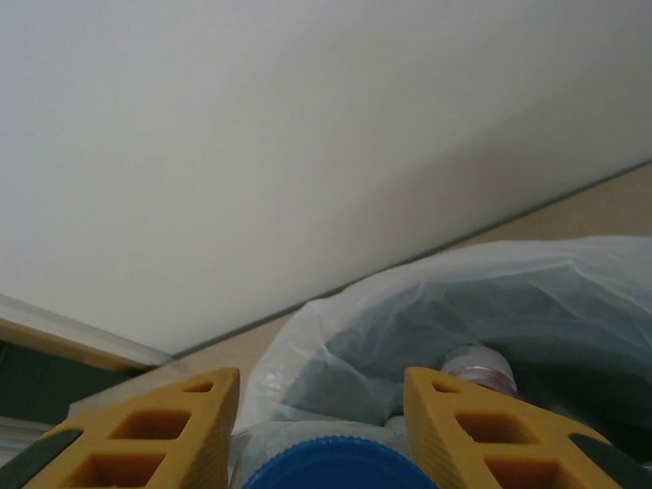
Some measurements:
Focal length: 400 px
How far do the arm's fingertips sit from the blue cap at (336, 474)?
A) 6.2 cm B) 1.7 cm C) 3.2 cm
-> C) 3.2 cm
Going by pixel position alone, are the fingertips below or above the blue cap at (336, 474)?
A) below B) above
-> B) above
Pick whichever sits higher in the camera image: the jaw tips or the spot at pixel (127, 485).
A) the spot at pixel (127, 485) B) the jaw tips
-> B) the jaw tips
